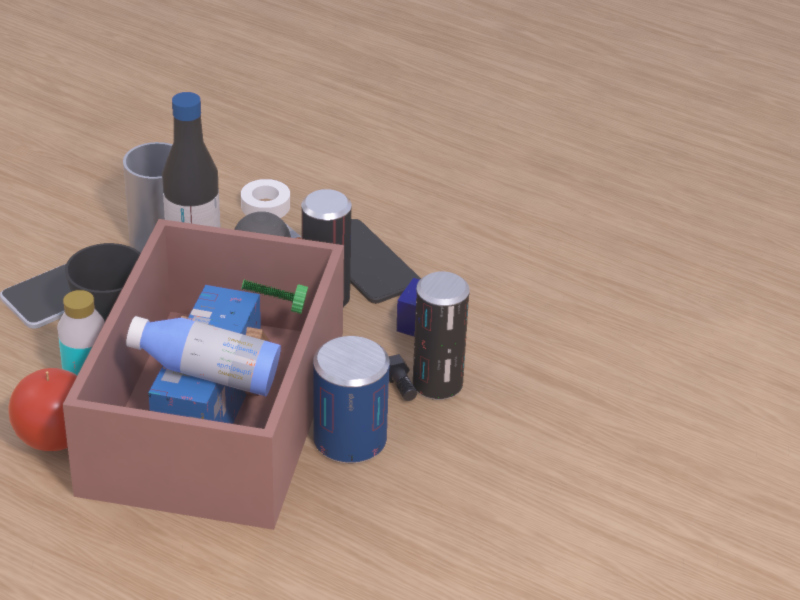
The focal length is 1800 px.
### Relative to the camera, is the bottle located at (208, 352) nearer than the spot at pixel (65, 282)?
Yes

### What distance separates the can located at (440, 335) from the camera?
5.9 ft

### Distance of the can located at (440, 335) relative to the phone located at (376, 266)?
0.8 ft

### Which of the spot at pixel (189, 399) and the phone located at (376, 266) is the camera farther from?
The phone located at (376, 266)

